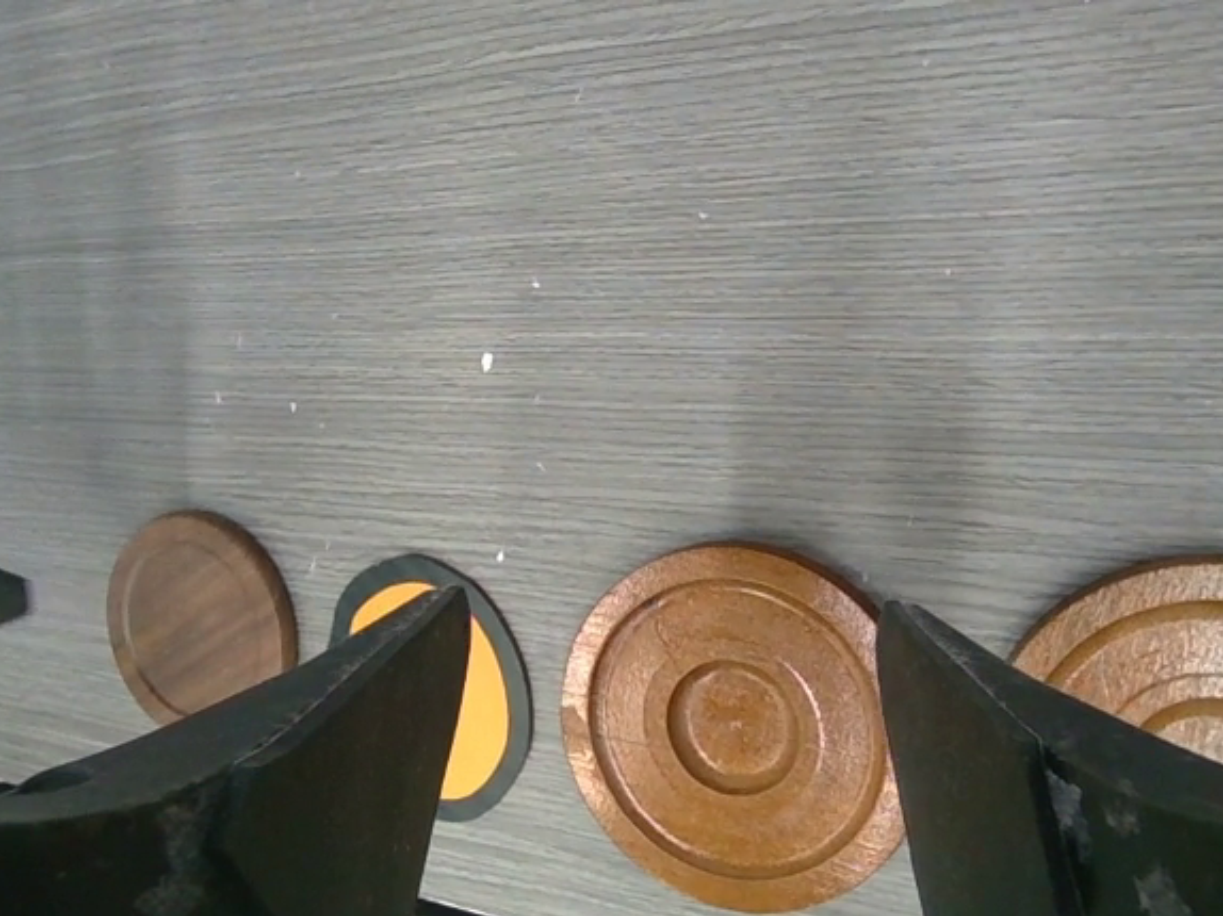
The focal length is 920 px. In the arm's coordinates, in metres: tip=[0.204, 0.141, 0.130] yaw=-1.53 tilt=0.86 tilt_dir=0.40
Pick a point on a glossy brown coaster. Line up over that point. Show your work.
Glossy brown coaster: at (725, 725)
Where the gripper would land: (832, 540)
Error right in the picture: about -0.029 m
Error up in the picture: about -0.056 m
Picture right, in the arm's axes = (cos(yaw), sin(yaw)) = (cos(-1.53), sin(-1.53)) = (0.041, -0.999)
Picture up, in the arm's axes = (-sin(yaw), cos(yaw)) = (0.999, 0.041)
Move = error right * picture right + error up * picture up = -0.029 * (0.041, -0.999) + (-0.056) * (0.999, 0.041) = (-0.057, 0.027) m
New position = tip + move = (0.204, 0.141) + (-0.057, 0.027) = (0.147, 0.168) m
Distance to move = sqrt((-0.057)^2 + 0.027^2) = 0.063 m
Lined up before the move (within 0.02 m)? 0.063 >= 0.02, so no
